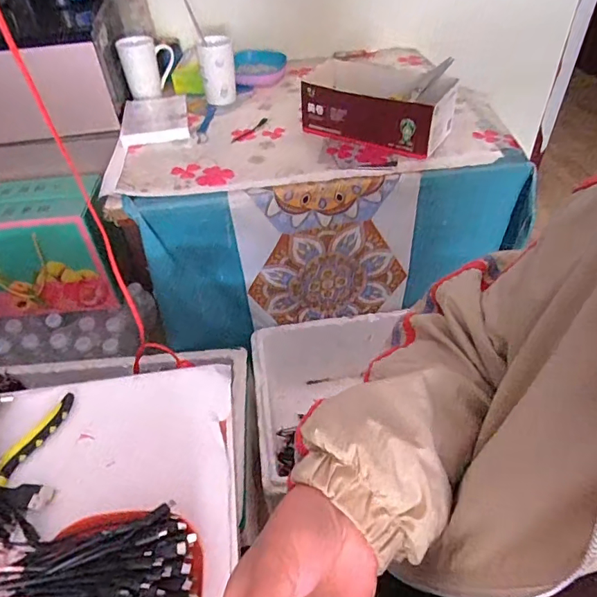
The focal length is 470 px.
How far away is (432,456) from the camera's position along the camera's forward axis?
279 millimetres

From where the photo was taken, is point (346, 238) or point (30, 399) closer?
point (30, 399)

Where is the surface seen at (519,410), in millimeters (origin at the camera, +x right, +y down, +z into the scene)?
(118, 60, 252)

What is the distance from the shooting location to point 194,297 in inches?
35.49

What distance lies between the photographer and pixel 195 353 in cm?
92.2

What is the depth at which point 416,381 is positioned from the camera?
311 millimetres

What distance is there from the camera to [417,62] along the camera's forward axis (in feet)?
3.701

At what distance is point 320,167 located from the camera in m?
0.806

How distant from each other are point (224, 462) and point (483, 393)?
0.248 m

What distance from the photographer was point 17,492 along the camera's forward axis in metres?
0.431

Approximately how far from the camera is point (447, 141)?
0.820 m

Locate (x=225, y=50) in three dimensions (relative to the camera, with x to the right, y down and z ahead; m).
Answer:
(-0.142, -0.481, 0.912)

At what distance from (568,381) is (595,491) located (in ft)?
0.164

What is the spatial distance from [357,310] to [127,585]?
70.2 cm

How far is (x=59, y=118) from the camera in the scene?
35.38 inches

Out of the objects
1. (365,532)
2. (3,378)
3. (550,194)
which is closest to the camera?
(365,532)

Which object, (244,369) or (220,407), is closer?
(220,407)

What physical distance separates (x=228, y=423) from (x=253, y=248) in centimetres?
41.0

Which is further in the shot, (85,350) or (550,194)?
(550,194)

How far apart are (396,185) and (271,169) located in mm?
214

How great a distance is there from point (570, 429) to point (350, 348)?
786mm

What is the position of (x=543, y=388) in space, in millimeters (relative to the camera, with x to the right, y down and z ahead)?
(126, 46, 242)

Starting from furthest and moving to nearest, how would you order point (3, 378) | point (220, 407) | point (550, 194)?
point (550, 194) → point (3, 378) → point (220, 407)
